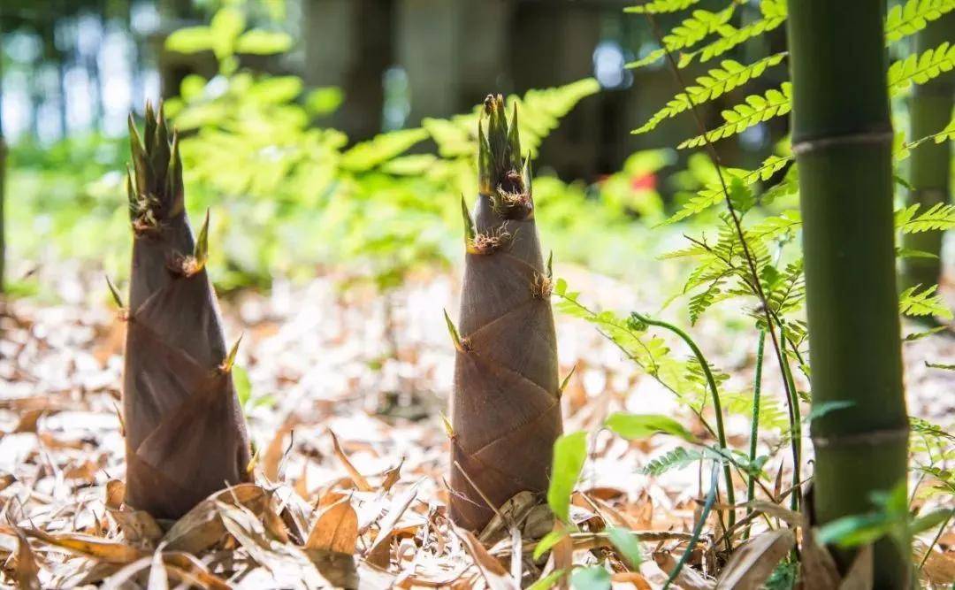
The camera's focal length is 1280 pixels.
how long is the fern leaflet near [712, 88] actually, not in the image
Roughly is fine.
0.13 m.
the green shoot spike near [175, 180] how wide
Roughly is fine.
0.01 m.
Before I go further, how long is the green shoot spike near [175, 180]? Roughly is fine.
0.06 m.
